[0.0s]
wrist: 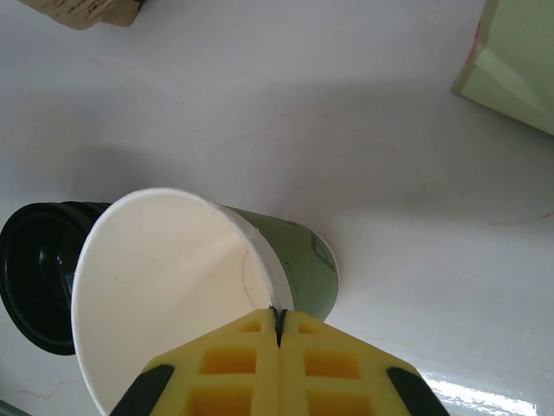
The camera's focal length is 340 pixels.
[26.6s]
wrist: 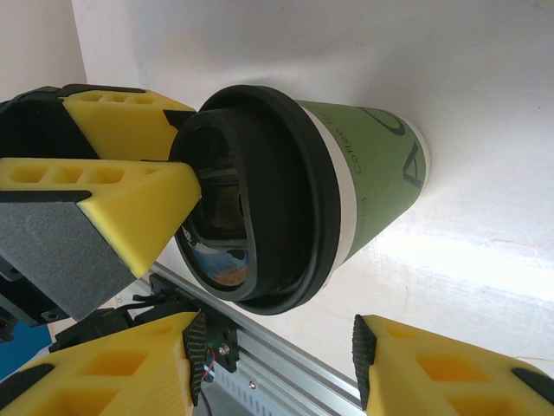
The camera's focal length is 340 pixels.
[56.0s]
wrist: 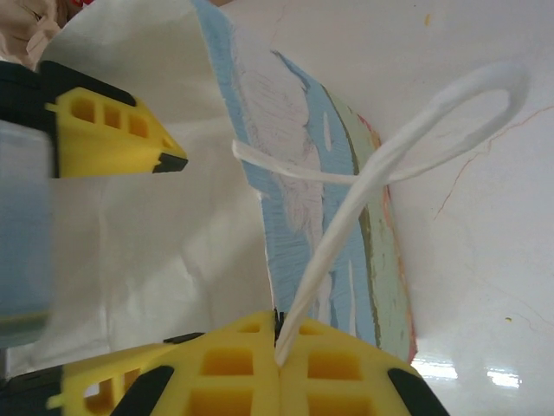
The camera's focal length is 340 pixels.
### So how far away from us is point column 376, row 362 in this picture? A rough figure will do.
6 centimetres

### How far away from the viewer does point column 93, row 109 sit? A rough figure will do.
14 centimetres

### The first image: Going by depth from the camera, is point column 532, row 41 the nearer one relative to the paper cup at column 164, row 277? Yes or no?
yes

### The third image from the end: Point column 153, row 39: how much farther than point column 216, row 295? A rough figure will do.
8 centimetres

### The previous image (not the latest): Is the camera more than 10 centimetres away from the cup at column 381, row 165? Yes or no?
yes

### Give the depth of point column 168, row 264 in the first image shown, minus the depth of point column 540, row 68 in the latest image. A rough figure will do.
-14 centimetres

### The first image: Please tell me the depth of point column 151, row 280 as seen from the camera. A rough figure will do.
15 centimetres

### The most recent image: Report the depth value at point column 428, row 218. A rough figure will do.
33 centimetres

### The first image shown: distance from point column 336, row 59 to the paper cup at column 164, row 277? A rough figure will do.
16 centimetres

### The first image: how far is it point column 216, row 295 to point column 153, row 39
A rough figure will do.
20 centimetres

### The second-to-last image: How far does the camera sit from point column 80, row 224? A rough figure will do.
10 centimetres

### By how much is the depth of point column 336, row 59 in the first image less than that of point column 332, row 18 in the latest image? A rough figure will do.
17 centimetres

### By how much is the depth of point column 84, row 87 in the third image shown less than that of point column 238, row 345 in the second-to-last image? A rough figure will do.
25 centimetres

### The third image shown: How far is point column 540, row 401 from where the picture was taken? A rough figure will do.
29 centimetres

